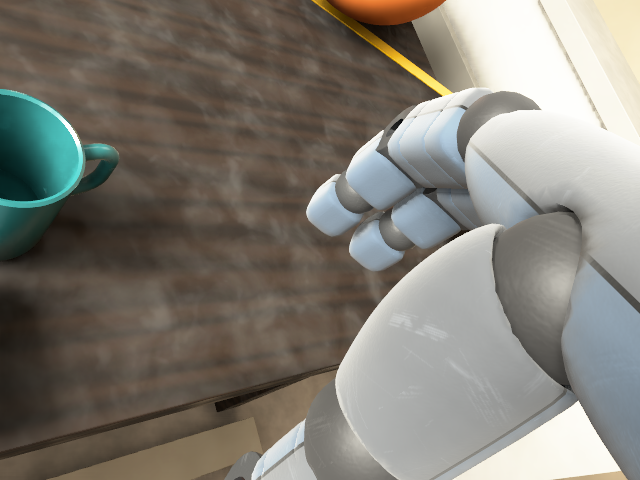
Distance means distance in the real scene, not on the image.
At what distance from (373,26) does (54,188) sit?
594 mm

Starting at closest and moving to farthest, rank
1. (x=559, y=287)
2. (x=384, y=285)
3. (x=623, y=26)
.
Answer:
(x=559, y=287)
(x=384, y=285)
(x=623, y=26)

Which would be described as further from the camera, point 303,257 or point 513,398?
point 303,257

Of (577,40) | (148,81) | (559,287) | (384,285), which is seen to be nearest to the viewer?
(559,287)

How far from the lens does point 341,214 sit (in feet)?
0.57

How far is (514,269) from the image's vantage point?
70mm

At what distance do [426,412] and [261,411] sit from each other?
1.30m

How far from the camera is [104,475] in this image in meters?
0.99

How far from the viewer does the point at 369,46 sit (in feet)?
2.63

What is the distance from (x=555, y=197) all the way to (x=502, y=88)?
1166 millimetres

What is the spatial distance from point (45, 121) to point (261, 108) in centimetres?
28.1

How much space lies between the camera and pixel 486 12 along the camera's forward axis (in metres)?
1.17

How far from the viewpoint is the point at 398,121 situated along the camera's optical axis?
0.16 metres

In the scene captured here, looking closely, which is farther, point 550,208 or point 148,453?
point 148,453

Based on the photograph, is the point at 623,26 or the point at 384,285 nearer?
the point at 384,285

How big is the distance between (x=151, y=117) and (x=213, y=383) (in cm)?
24.6

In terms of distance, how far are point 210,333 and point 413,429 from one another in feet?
1.29

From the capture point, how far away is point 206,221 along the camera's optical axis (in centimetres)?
49.7

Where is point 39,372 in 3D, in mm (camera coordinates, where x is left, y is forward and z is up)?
(184, 365, -87)

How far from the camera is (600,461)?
1.03m

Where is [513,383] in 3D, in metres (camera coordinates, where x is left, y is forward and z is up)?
(-0.024, 0.070, -0.018)

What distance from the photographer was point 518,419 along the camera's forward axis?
0.07m

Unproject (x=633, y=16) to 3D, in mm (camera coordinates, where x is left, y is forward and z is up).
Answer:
(-700, 1246, 499)
